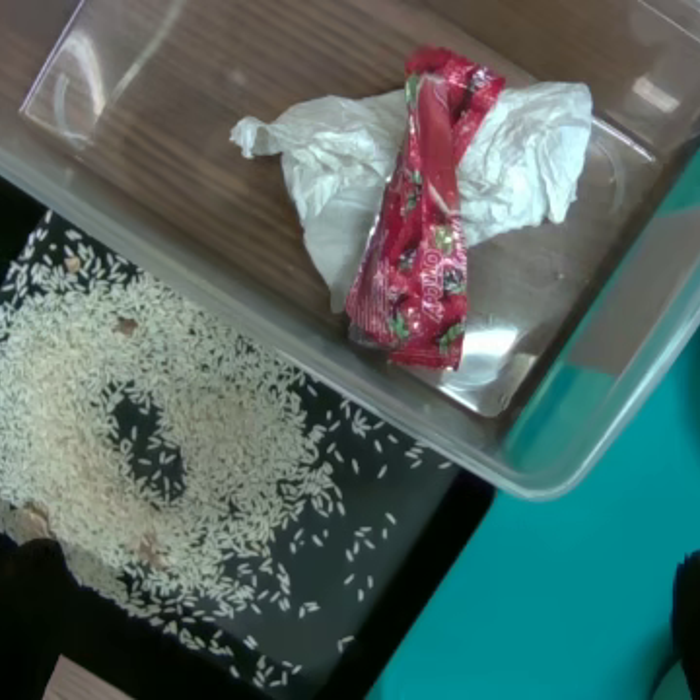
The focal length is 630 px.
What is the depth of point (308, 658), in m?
0.327
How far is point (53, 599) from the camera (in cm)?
9.1
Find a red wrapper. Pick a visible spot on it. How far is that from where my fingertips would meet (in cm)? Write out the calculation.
Where the fingertips would meet: at (370, 575), depth ~ 9.5 cm
Red wrapper: at (409, 288), depth ~ 26.7 cm
Forward = object depth - fingertip depth = 26.7 - 9.5 = 17.2 cm
Right of the fingertips ~ 1.5 cm
Down from the fingertips ~ -6.0 cm
Straight-line distance = sqrt(forward**2 + right**2 + down**2) = sqrt(17.2**2 + 1.5**2 + (-6.0)**2) = 18.3 cm
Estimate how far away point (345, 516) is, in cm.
32.3
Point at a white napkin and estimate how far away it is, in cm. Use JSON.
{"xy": [337, 137], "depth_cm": 26.0}
